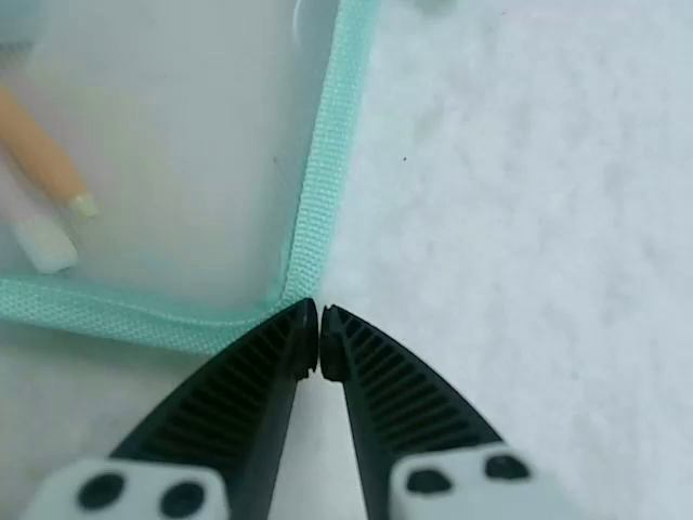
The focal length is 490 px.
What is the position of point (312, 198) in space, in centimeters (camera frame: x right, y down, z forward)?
(-1.4, -1.9, 14.9)

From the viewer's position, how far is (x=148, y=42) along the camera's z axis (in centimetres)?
16.5

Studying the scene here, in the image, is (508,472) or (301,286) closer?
(508,472)

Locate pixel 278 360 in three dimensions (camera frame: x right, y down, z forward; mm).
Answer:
(-19, 23, 114)

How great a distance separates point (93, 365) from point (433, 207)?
0.12 m

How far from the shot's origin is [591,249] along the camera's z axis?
173mm

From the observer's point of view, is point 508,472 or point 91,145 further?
point 91,145

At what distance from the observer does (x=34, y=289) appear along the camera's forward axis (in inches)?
5.37

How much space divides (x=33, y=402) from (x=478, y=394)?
0.14m

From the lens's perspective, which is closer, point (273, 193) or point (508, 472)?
point (508, 472)

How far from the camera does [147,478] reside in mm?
73

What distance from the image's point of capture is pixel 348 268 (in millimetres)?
162

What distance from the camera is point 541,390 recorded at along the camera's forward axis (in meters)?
0.16

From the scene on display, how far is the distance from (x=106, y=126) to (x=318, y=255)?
8.3 centimetres

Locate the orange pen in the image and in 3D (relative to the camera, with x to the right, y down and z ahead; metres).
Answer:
(44, 153), at (-0.097, -0.033, 0.152)

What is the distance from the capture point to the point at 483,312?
167mm

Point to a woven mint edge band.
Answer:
(318, 194)

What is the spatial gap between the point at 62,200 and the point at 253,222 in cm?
5.9

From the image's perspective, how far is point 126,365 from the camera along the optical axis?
15.1cm
